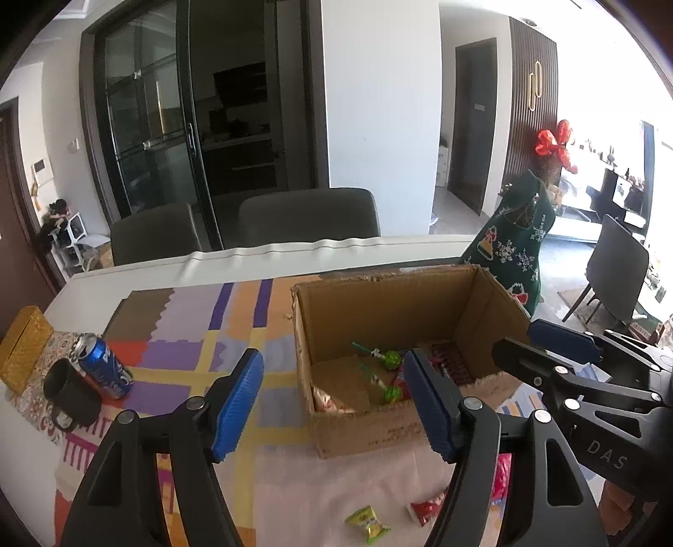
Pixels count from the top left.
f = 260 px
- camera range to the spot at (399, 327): 0.331 meters.
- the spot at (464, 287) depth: 0.303 meters.
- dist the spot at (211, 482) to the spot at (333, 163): 1.359 meters.
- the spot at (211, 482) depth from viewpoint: 0.047 meters.
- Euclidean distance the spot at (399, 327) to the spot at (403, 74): 1.269 meters.
